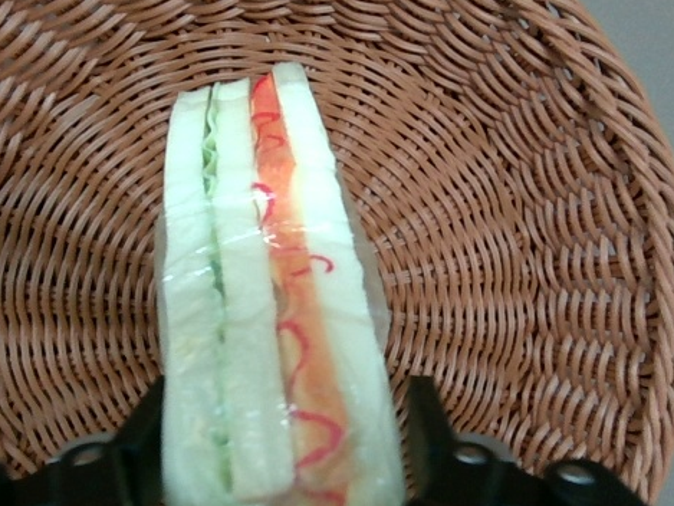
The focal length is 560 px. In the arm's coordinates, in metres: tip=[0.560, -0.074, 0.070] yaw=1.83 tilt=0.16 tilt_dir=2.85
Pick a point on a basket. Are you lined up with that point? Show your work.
Basket: pixel (512, 174)
Where the gripper would land: (300, 400)
Error right in the image ≈ 0.087 m
Error up in the image ≈ 0.069 m
Image right, in the arm's axes = (cos(yaw), sin(yaw)) = (cos(1.83), sin(1.83)) = (-0.256, 0.967)
Image up, in the arm's axes = (-sin(yaw), cos(yaw)) = (-0.967, -0.256)
Move = error right × image right + error up × image up = 0.087 × (-0.256, 0.967) + 0.069 × (-0.967, -0.256) = (-0.089, 0.066) m
Goal = tip + move = (0.560, -0.074) + (-0.089, 0.066) = (0.471, -0.008) m
Length of the move = √((-0.089)² + 0.066²) = 0.111 m
Lined up (within 0.02 m)? 0.111 ≥ 0.02, so no
